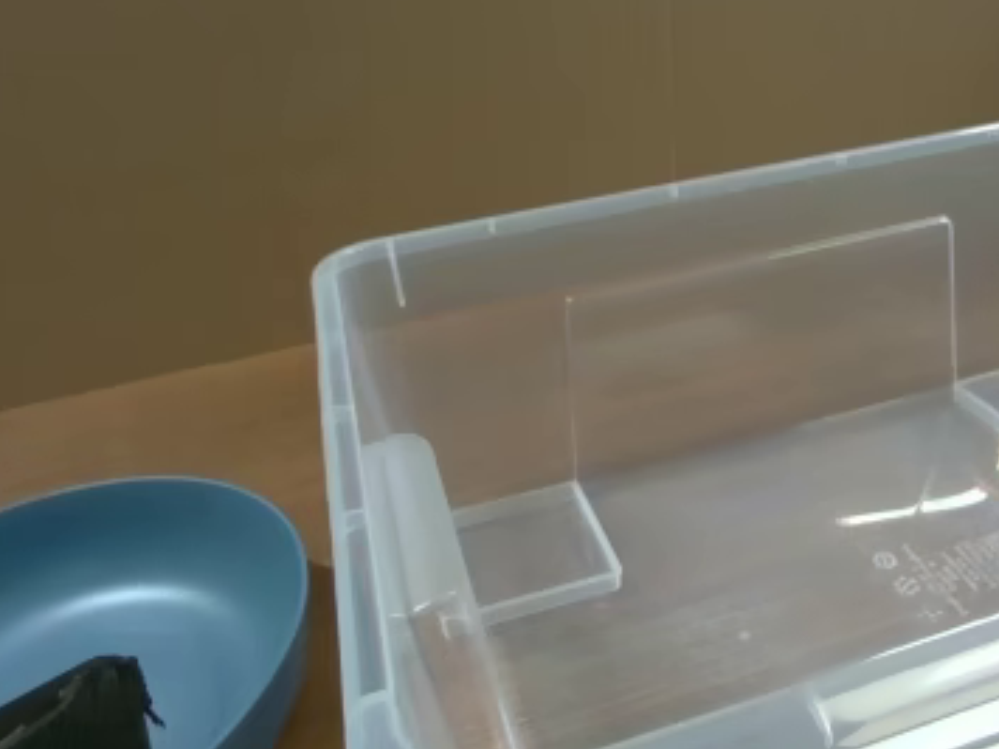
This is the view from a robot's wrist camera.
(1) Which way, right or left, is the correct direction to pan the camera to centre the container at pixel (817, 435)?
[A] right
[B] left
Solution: A
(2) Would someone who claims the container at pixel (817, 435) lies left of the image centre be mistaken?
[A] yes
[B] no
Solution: A
